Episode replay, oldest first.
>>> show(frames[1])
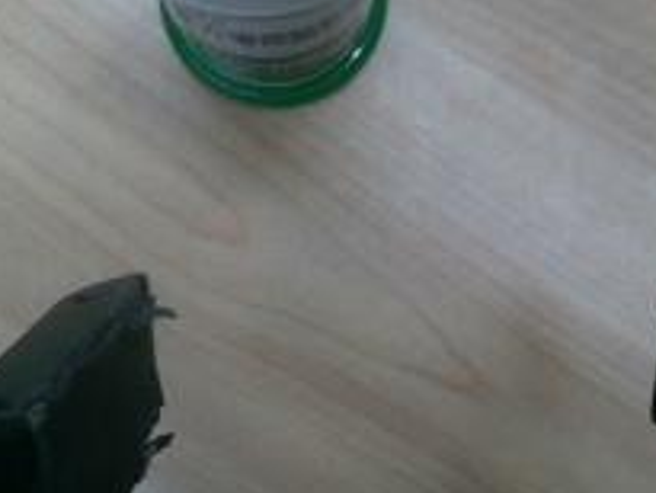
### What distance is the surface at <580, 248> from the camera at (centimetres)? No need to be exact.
12

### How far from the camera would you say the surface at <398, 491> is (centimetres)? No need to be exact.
12

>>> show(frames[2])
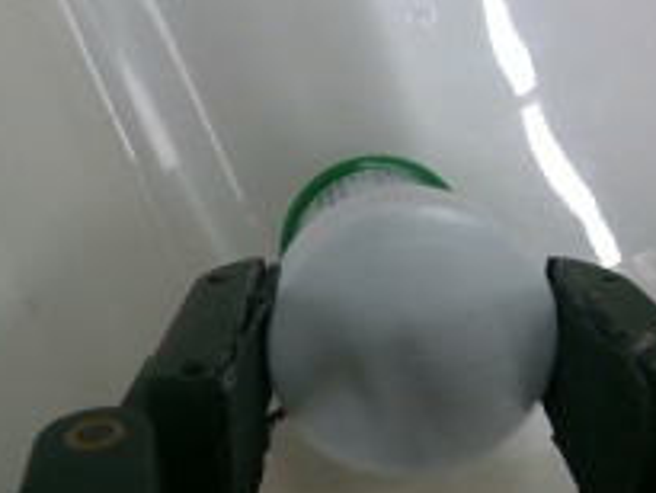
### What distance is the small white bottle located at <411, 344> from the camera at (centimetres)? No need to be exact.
9

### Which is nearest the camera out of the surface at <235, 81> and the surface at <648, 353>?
surface at <648, 353>

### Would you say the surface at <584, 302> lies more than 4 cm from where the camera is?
Yes.

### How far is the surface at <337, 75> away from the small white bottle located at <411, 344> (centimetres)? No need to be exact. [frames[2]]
9

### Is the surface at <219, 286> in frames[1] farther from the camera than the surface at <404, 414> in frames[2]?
Yes.

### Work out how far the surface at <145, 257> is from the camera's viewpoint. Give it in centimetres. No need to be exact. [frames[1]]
12

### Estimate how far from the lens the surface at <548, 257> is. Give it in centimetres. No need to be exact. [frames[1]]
12

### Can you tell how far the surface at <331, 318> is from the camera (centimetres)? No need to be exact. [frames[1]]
12

